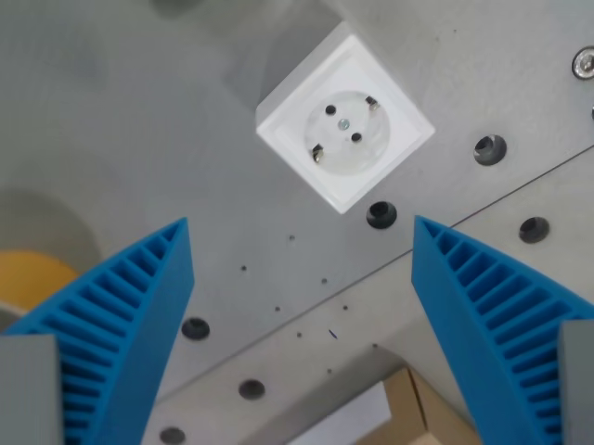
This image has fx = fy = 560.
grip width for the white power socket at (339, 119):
6.1 cm
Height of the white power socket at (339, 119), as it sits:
5.2 cm
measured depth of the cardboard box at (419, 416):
33.7 cm
